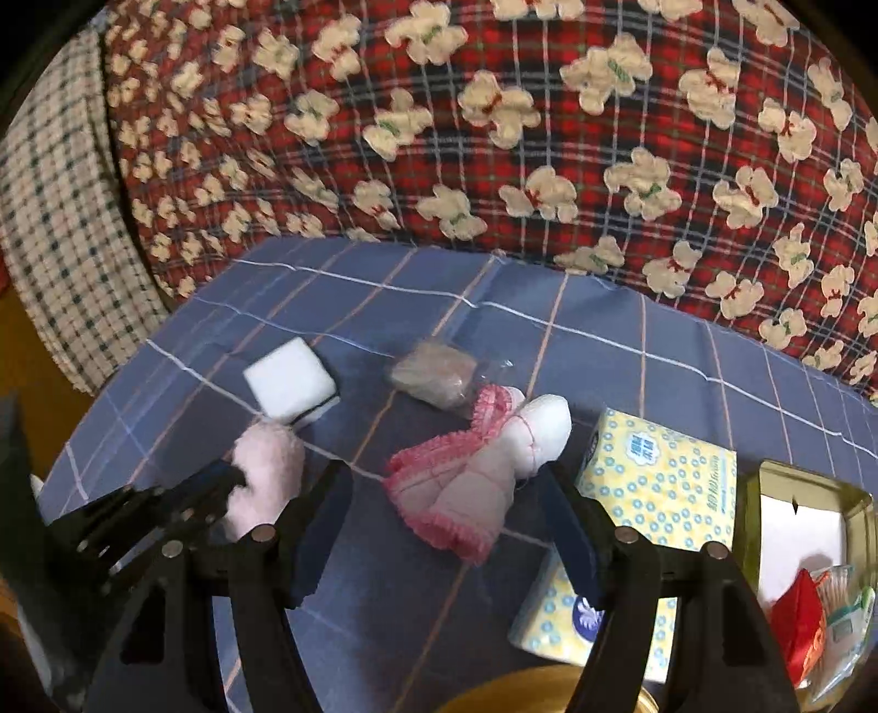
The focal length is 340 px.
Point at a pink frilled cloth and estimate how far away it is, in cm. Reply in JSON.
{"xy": [449, 486], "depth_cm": 15.6}
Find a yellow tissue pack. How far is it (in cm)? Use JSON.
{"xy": [659, 481], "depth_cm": 13.1}
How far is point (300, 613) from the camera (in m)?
0.14
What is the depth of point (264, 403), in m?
0.21
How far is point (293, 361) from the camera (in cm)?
22.8
